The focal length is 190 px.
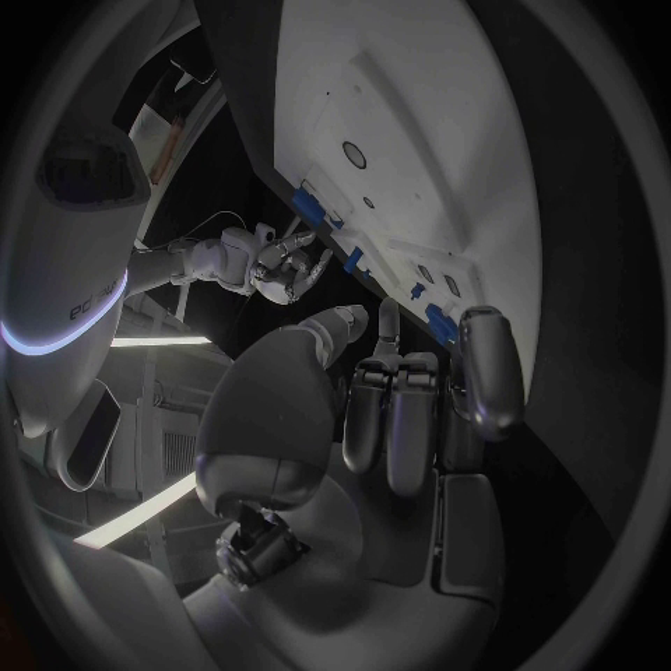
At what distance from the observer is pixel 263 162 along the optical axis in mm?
375

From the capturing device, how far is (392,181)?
0.111 m

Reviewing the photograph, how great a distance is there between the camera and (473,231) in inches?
3.82

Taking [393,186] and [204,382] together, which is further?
[204,382]

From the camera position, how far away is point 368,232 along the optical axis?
0.845ft

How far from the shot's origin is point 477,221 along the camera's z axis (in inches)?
3.45

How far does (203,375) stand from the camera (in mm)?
2153

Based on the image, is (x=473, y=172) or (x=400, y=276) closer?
(x=473, y=172)

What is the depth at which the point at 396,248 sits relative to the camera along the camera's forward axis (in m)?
0.202

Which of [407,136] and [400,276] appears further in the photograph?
[400,276]

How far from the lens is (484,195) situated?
0.230ft

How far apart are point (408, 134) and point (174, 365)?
2.910 meters

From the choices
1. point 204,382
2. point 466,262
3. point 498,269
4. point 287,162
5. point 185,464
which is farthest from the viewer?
point 204,382

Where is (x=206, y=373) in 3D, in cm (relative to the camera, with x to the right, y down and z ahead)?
(-178.3, 40.5, 217.8)

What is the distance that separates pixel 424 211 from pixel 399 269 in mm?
163

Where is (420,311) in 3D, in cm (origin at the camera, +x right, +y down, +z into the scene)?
(15.9, -4.0, 35.0)

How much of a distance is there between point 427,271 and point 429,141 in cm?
12.3

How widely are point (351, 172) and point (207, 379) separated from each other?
2.752m

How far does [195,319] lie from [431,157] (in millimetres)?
1525

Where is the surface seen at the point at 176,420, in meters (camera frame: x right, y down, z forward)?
(-2.051, 0.851, 1.803)

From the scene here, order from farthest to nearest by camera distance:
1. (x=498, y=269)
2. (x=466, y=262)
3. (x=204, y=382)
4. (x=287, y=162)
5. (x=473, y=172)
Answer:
(x=204, y=382) → (x=287, y=162) → (x=466, y=262) → (x=498, y=269) → (x=473, y=172)

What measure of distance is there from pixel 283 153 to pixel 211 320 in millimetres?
1271

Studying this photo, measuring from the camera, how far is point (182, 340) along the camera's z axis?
1.683 m
